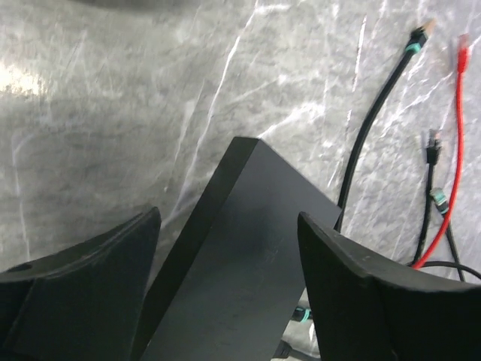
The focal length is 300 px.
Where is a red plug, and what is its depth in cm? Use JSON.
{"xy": [463, 50], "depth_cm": 34.9}
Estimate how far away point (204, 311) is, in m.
0.163
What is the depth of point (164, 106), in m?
0.156
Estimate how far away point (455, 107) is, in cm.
37.4
